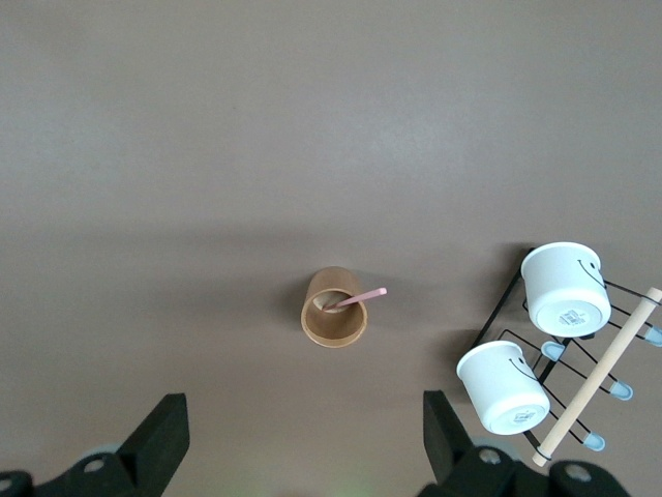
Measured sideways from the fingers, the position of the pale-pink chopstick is 67 millimetres right.
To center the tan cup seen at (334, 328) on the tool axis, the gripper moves 16 millimetres right and 93 millimetres down.
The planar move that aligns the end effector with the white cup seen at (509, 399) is 225 millimetres right and 155 millimetres down.
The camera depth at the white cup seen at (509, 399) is 477 millimetres.
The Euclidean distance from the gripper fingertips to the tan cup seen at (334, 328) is 393 millimetres.
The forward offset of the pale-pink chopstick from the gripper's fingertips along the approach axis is 308 millimetres.
